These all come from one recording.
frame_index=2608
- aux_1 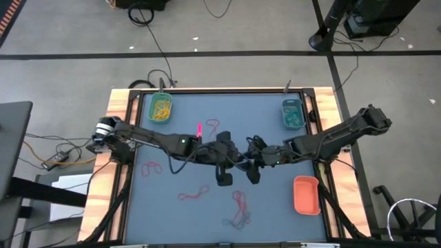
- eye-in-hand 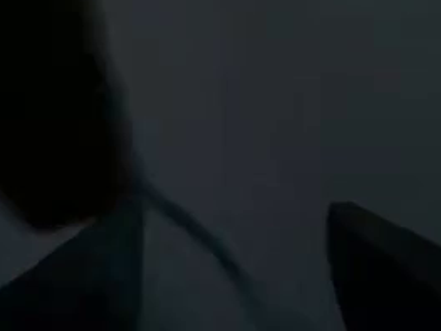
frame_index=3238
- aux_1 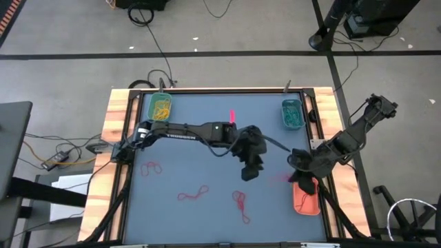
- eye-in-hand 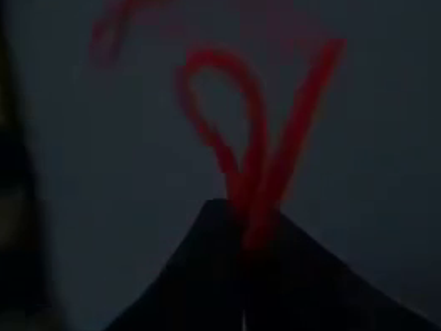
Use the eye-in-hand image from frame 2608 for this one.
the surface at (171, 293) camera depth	29.9 cm
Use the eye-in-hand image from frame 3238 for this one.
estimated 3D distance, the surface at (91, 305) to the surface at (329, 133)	18.1 cm
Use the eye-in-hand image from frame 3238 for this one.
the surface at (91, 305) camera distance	34.3 cm
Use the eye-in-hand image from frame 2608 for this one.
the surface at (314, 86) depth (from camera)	33.7 cm
